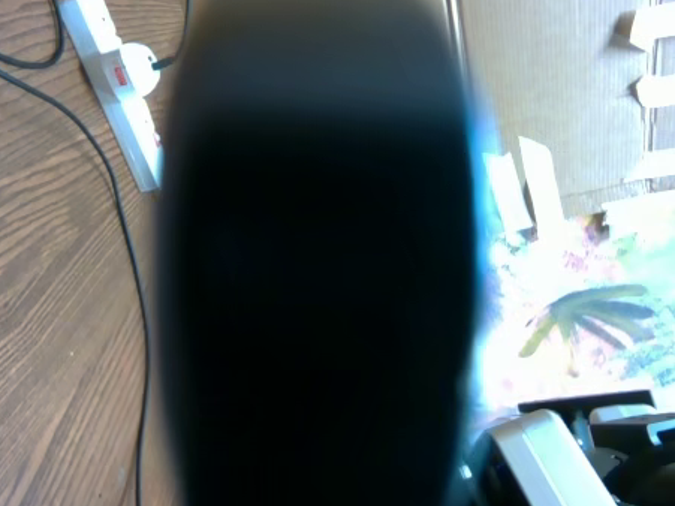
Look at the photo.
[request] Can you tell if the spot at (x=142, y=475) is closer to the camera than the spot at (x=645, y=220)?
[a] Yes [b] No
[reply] a
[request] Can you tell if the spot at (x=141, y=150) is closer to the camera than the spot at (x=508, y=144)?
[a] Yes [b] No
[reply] a
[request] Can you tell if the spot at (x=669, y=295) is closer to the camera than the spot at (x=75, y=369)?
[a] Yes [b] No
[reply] b
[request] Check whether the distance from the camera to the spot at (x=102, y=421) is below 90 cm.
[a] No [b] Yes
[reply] b
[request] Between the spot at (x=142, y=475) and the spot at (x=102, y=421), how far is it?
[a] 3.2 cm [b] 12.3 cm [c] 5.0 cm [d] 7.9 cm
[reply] d
